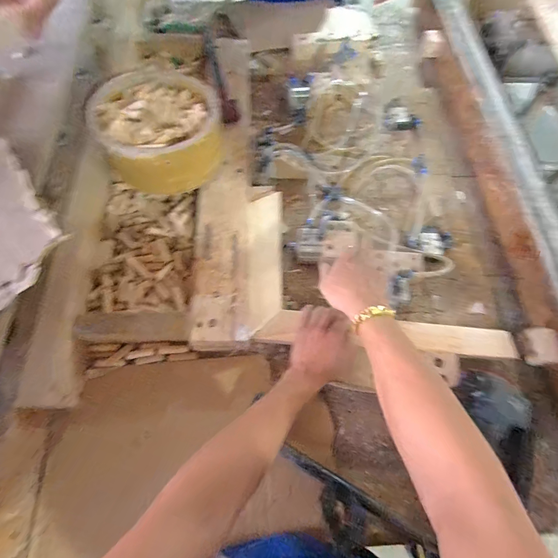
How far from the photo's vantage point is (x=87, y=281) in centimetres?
55.3

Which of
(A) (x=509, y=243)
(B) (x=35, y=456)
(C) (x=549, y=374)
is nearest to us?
(B) (x=35, y=456)

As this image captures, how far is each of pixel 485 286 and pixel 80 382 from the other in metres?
0.756

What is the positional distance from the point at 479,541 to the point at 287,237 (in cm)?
53.8

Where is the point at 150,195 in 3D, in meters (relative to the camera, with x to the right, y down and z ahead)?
(-0.262, -0.170, 0.646)

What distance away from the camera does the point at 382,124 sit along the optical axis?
0.791m

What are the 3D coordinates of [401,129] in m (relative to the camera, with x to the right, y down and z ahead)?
(0.311, -0.380, 0.801)

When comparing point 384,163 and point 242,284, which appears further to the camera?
point 384,163

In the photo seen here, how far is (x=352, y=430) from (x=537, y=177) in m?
0.613

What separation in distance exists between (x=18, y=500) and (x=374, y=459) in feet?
1.708

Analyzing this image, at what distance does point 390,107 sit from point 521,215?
1.313ft

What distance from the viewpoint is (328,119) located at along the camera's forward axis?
787mm

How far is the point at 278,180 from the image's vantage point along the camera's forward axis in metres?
0.679

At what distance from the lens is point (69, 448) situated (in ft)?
1.604

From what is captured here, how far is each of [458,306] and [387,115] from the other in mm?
501

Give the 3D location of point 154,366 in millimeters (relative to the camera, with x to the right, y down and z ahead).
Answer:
(-218, 153, 555)

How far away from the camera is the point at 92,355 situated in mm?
522

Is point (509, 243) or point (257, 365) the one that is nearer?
point (257, 365)

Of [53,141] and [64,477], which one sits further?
[53,141]

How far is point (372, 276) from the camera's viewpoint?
0.444 meters

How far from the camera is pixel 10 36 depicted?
552 millimetres

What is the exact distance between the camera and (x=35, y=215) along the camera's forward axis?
43.5cm

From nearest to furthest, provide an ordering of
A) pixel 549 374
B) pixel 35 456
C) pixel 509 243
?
pixel 35 456
pixel 549 374
pixel 509 243
